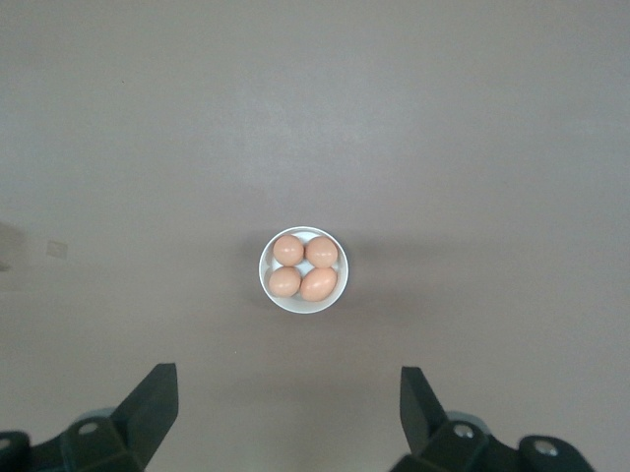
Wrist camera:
<question>Has the spot at pixel column 338, row 335 got more than 40 cm of space between it and the camera? Write 1 for yes and 0 for no.</question>
<answer>1</answer>
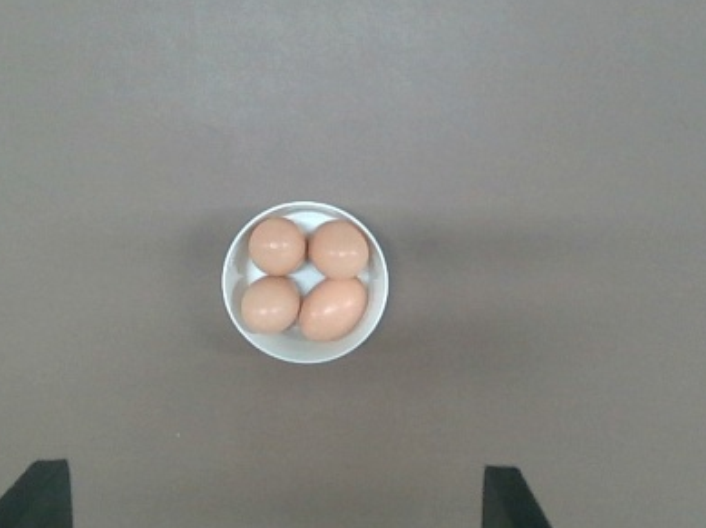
<question>Has the spot at pixel column 643, row 111 got more than 20 cm of space between it and the camera? Write 1 for yes and 0 for no.</question>
<answer>1</answer>
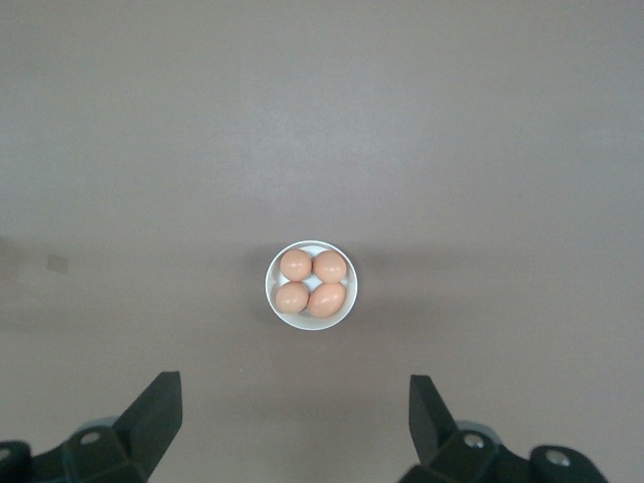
<question>Has the spot at pixel column 377, row 215 got more than 30 cm of space between it and the camera? Write 1 for yes and 0 for no.</question>
<answer>1</answer>
